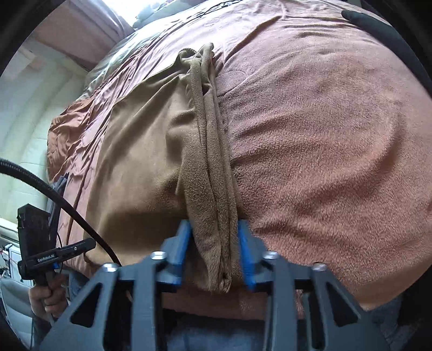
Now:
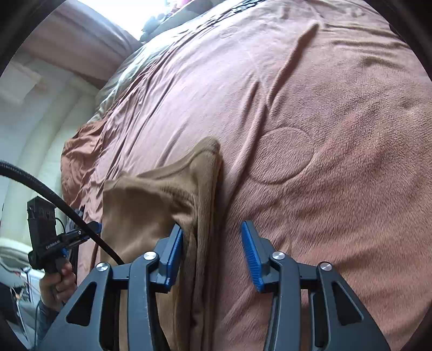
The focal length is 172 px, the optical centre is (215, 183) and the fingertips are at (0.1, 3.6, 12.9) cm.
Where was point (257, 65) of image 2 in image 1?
[224, 43]
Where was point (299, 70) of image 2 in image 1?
[250, 43]
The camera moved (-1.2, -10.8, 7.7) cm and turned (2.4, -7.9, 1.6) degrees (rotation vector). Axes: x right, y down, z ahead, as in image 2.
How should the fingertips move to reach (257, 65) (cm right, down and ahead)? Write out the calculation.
Match in image 1: (224, 43)
Lens distortion: too large to triangulate
Estimated depth ≈ 18.4 cm
Right of the camera ≈ 5.6 cm
Down from the camera ≈ -15.7 cm
Offset = (right, down, depth) − fingertips = (5.6, -15.7, 18.4) − (0.1, 3.6, 12.9) = (5.5, -19.3, 5.5) cm
Would the fingertips close on that exact spot? no
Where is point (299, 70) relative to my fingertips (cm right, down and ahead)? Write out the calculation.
Match in image 1: (250, 43)
Lens distortion: too large to triangulate
Estimated depth ≈ 14.2 cm
Right of the camera ≈ 9.3 cm
Down from the camera ≈ -12.5 cm
Offset = (right, down, depth) − fingertips = (9.3, -12.5, 14.2) − (0.1, 3.6, 12.9) = (9.2, -16.1, 1.3) cm
Would the fingertips close on that exact spot? no
